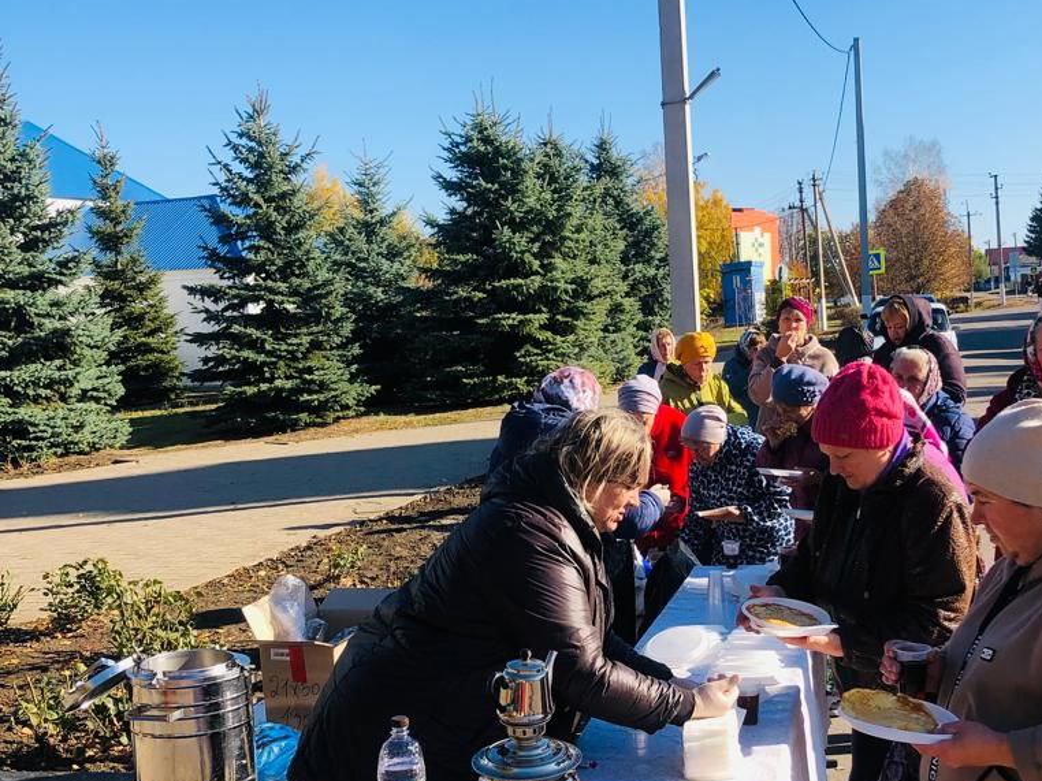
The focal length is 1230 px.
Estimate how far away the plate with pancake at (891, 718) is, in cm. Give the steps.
Edge pixels: (838, 704), (951, 732)
Real size ≈ 24.3 cm
Apparent size = √((951 − 838)² + (732 − 704)²) = 116 px
Depth = focal length × real size ÷ apparent size = 1230 × 24.3 ÷ 116 = 257.7 cm
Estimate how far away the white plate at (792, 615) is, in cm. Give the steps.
Edge pixels: (741, 608), (832, 629)
Real size ≈ 30.5 cm
Apparent size = √((832 − 741)² + (629 − 608)²) = 93 px
Depth = focal length × real size ÷ apparent size = 1230 × 30.5 ÷ 93 = 403.4 cm
